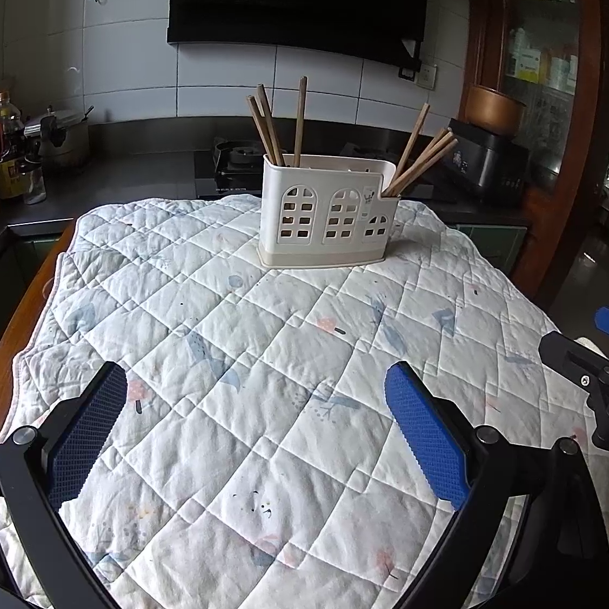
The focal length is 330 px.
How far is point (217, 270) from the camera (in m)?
0.443
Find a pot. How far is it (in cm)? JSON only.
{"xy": [490, 111], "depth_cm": 78.8}
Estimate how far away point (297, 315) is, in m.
0.382
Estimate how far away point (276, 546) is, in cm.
17.0
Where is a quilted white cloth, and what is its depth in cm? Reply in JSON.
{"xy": [256, 484], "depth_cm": 21.2}
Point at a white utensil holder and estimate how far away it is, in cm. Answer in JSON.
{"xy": [326, 213], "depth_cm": 42.1}
